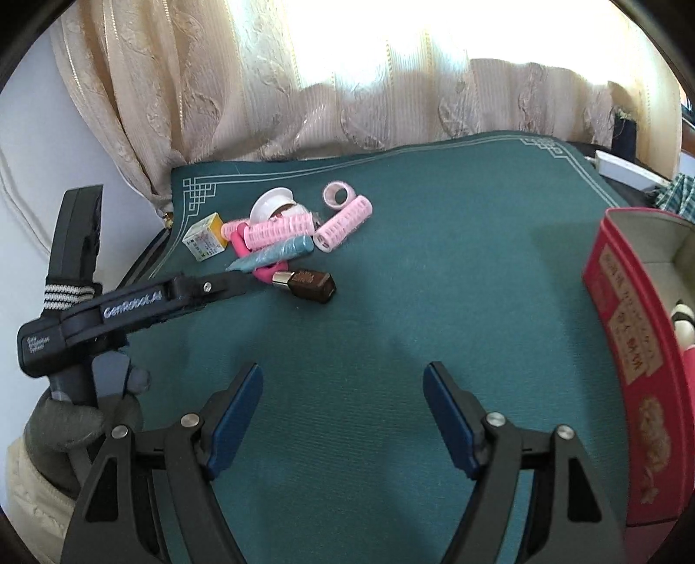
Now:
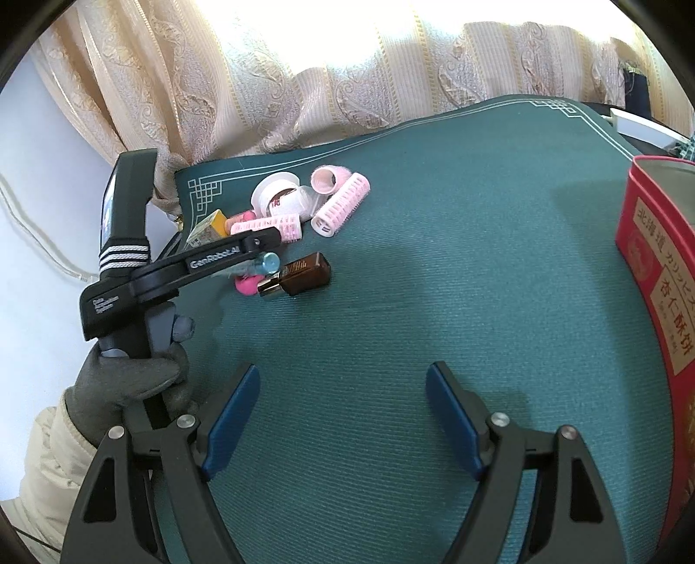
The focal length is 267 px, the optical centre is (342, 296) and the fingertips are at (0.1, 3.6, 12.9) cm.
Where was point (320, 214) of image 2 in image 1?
[321, 230]
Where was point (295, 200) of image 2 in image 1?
[296, 215]
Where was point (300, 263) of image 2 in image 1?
[307, 275]
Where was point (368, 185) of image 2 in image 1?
[370, 208]
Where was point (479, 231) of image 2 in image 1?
[466, 261]
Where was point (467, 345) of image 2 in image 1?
[454, 356]
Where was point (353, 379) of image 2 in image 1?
[357, 381]
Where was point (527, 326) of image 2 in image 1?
[502, 343]
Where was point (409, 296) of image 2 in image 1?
[404, 313]
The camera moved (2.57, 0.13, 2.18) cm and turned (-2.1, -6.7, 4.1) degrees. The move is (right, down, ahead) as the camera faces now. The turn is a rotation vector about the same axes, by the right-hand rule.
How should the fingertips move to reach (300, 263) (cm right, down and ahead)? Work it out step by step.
Same point in image 1: (307, 275)
Lens distortion: small
With the camera's turn undone = (307, 275) rotated by (2.1, 6.7, -4.1) degrees = (337, 267)
Parallax in x = 337 - 300 = 37 px
Pixels from centre = 337 - 342 = -5 px
Depth = (focal length * move right - pixels from centre * move ahead) / parallax = (267 * 2.57 - (-5) * 2.18) / 37 = (686.19 - (-10.9)) / 37 = 697.09 / 37 = 18.8 cm
Right of the camera = (x - centre x) * depth / focal length = (300 - 342) * 18.8 / 267 = -3.0 cm
Down from the camera = (y - centre y) * depth / focal length = (263 - 296) * 18.8 / 267 = -2.3 cm
From the fingertips = (right, down, depth) - fingertips = (-3.0, -2.3, 18.8) - (0.1, 3.6, 12.9) = (-3.1, -5.9, 5.9) cm
Between the fingers? no
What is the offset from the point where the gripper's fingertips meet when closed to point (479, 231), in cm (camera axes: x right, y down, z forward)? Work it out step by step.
Same point in image 1: (466, 261)
Lens distortion: too large to triangulate
Depth: about 16.3 cm
Right of the camera: about 9.5 cm
Down from the camera: about -4.4 cm
From the fingertips = (right, down, depth) - fingertips = (9.5, -4.4, 16.3) - (0.1, 3.6, 12.9) = (9.4, -8.0, 3.4) cm
Between the fingers? no
